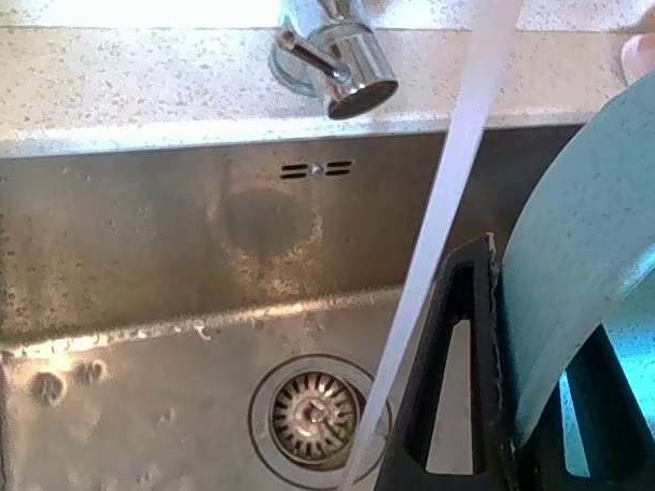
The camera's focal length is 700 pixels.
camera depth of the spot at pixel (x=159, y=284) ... 0.535 m
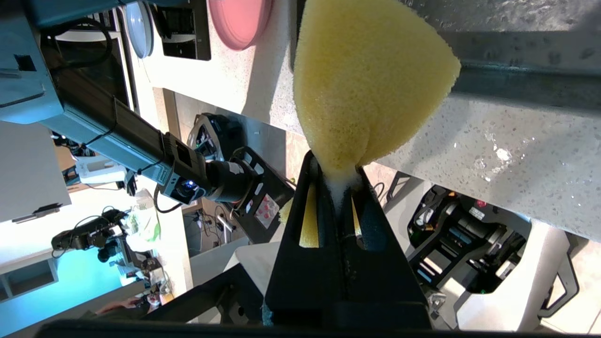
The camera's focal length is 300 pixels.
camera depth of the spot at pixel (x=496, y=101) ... 0.277 m
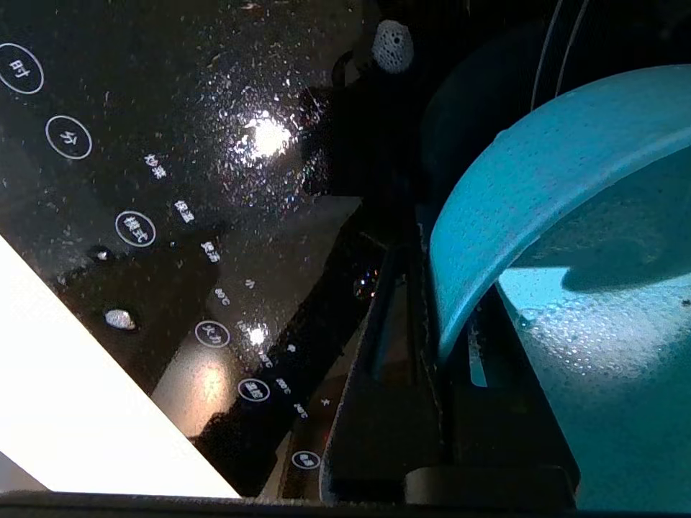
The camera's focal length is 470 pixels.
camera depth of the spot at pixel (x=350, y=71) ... 0.132 m
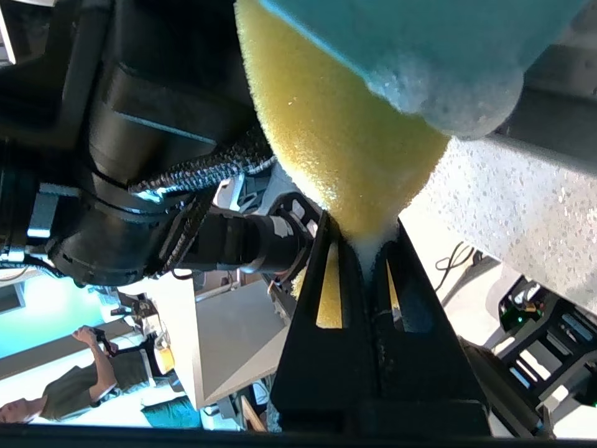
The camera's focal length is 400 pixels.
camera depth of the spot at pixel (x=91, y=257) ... 0.195 m
